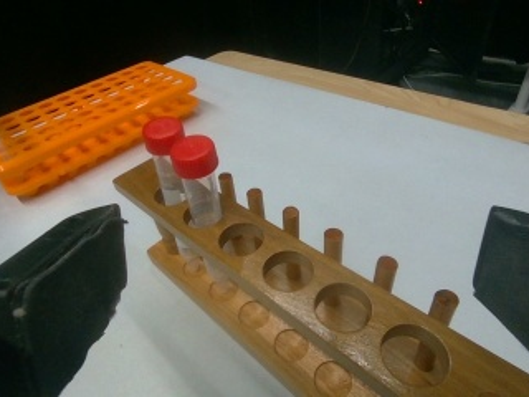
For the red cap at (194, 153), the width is 0.02 metres.
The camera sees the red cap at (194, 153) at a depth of 0.16 metres.
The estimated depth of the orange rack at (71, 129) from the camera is 0.38 metres.
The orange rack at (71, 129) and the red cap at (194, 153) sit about 0.29 metres from each other.
